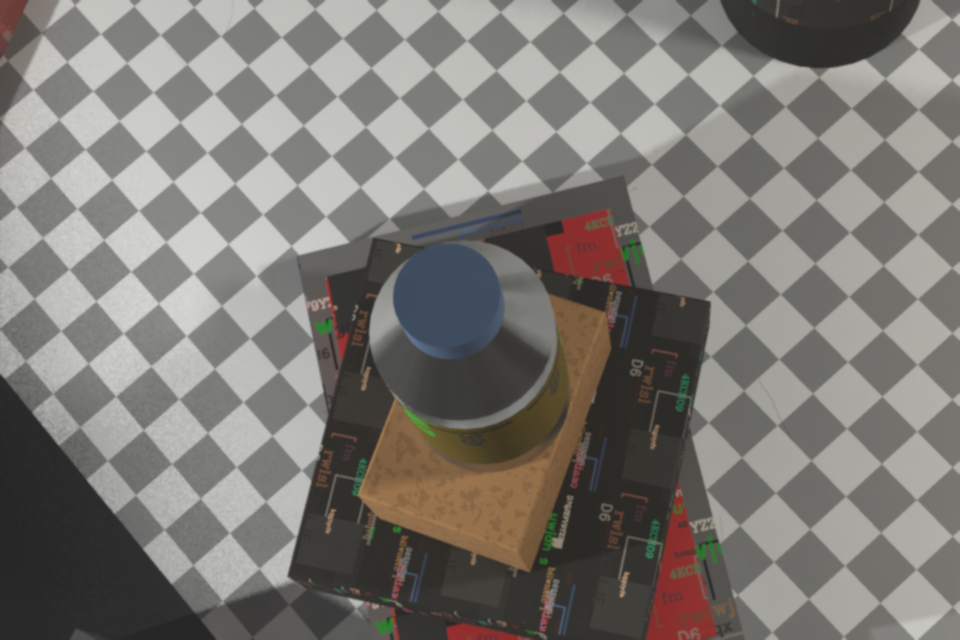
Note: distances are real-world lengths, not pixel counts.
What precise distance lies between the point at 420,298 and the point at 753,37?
30.9 cm

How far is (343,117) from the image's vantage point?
773 mm

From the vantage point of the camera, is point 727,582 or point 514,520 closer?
point 514,520

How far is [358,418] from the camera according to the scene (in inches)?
26.13

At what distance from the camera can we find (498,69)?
2.529 ft

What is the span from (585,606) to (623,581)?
0.016 metres

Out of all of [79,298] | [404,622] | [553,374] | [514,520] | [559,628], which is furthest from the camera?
[79,298]

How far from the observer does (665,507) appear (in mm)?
643

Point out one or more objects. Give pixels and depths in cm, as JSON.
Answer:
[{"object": "bottle", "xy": [472, 354], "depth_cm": 50.6}]

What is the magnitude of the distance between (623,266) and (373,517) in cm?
14.4

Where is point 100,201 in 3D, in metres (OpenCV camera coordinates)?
(-0.164, -0.051, 0.774)

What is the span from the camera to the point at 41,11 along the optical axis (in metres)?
0.802

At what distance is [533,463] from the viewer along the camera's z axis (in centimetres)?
60.1

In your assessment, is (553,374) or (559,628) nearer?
(553,374)

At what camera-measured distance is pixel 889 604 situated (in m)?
0.694

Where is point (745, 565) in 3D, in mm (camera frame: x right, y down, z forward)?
(104, 96, 703)

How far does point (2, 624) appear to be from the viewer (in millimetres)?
729

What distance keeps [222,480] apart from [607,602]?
0.603 ft
